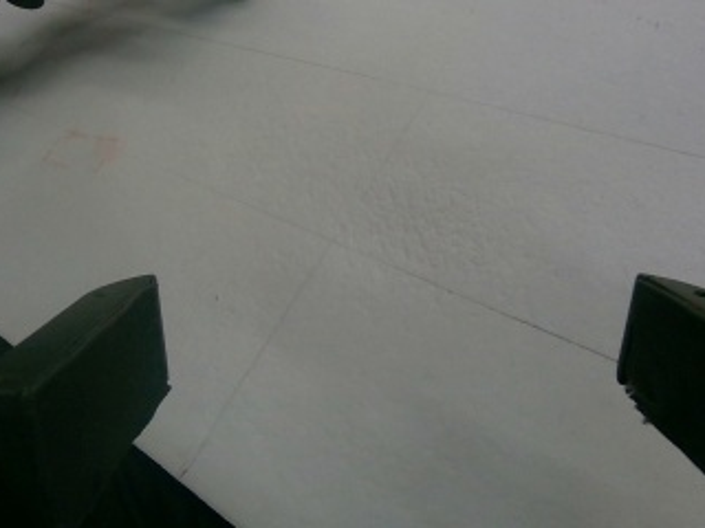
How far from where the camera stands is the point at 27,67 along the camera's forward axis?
32.3 cm

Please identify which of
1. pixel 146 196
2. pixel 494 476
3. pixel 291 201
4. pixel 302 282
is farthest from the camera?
pixel 146 196

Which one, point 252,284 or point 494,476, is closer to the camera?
point 494,476

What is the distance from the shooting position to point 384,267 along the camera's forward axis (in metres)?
0.195

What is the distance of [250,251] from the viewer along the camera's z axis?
0.212m

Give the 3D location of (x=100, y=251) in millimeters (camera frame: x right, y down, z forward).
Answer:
(-123, -6, 231)

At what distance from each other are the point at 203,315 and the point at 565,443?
0.473 feet

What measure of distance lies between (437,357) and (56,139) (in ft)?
0.837

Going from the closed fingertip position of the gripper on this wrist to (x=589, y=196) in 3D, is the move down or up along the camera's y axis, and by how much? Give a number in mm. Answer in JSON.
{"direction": "up", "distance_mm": 33}

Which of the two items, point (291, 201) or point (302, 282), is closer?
point (302, 282)

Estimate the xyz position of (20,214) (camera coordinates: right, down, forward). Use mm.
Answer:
(-180, -27, 256)

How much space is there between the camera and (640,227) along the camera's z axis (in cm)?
18.1

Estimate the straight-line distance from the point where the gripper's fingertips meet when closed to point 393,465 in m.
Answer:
0.078

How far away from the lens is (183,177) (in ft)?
0.795

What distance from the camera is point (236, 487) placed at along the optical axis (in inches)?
6.60

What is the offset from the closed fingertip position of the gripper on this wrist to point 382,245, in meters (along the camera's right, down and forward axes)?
(0.005, -0.014, 0.087)

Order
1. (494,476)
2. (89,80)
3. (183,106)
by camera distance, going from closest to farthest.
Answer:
(494,476) < (183,106) < (89,80)

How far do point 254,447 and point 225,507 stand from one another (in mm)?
21

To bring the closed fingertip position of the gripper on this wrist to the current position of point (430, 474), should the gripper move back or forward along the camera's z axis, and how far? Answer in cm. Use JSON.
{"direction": "forward", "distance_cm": 4.4}

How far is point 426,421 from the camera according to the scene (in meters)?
0.165

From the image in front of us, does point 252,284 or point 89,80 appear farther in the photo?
point 89,80

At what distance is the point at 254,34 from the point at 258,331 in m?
0.190

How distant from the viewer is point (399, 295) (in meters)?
0.188

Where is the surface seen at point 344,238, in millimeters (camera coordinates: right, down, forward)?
(-3, -11, 205)

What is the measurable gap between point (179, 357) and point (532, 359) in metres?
0.136

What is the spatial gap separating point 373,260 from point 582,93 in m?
0.122

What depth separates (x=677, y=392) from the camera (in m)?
0.081
